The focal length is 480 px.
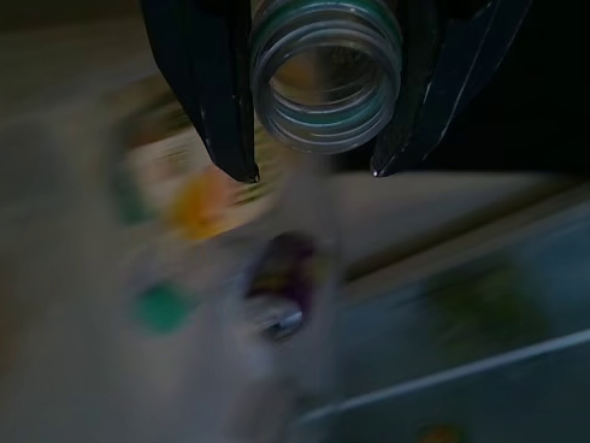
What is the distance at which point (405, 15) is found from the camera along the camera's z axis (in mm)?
76

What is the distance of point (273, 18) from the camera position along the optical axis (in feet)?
0.265

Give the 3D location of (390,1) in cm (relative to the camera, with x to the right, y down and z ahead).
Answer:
(1.5, -3.4, 7.7)

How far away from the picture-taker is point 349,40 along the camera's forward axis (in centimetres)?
7.8

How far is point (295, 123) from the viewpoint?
3.76 inches

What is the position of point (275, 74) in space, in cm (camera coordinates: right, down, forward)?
(-0.4, -2.7, 9.0)

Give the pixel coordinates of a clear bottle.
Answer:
(326, 64)

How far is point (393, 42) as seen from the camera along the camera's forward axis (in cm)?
7.9

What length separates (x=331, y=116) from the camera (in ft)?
0.302

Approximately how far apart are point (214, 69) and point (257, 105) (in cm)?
1.6

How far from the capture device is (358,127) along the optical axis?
0.093 metres

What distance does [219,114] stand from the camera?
8.4cm
